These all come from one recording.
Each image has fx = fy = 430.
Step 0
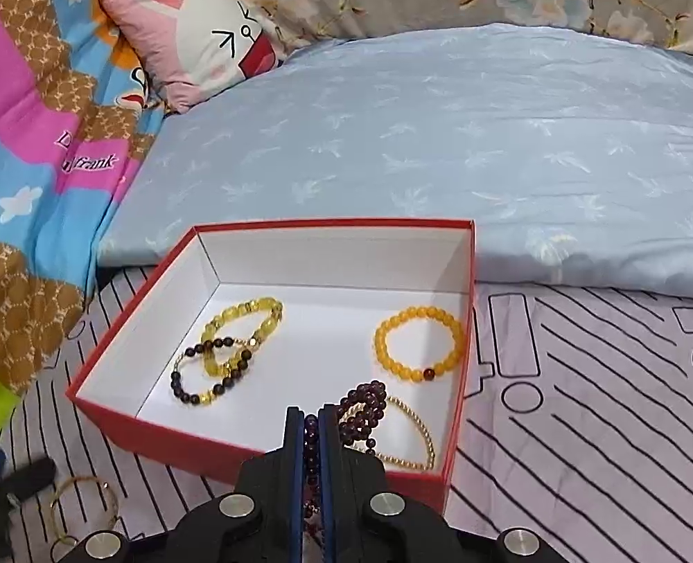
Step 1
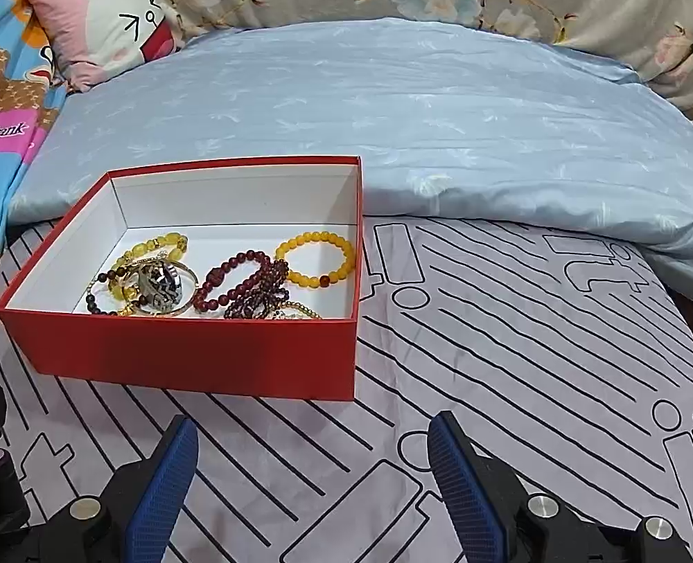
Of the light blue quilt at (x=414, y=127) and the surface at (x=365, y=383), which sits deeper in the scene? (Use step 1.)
the light blue quilt at (x=414, y=127)

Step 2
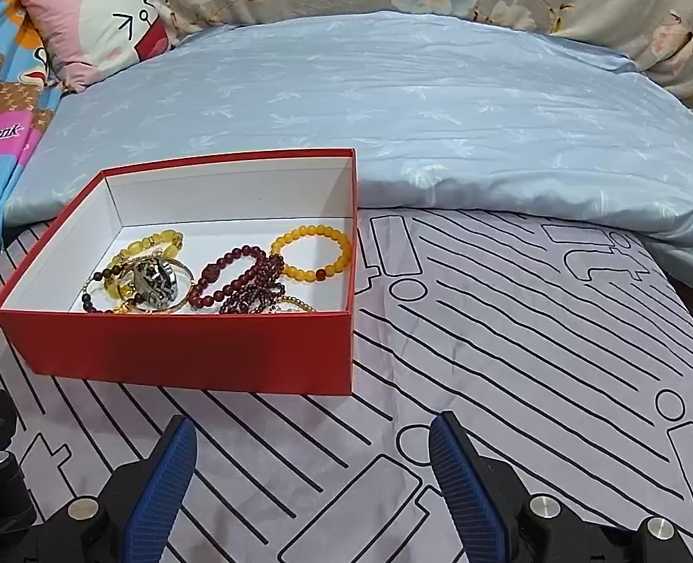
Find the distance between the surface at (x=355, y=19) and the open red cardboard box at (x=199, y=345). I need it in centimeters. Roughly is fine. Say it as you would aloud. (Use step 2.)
ninety-nine centimetres

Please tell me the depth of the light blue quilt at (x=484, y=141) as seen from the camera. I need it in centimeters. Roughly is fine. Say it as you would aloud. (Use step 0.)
forty-five centimetres

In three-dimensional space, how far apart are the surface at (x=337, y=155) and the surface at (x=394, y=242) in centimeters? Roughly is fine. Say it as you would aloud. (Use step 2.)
eight centimetres

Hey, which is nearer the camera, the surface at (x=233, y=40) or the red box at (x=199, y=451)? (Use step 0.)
the red box at (x=199, y=451)

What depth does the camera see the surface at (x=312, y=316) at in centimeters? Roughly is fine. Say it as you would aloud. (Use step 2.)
nineteen centimetres

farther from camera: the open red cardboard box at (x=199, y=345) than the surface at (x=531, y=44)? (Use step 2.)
no

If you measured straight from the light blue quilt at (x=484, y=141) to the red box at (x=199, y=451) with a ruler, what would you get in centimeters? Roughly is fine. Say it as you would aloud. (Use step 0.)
forty-two centimetres

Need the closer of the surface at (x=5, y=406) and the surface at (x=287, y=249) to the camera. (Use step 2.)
the surface at (x=5, y=406)

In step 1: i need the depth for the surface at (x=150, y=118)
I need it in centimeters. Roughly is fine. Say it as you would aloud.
fifty-two centimetres

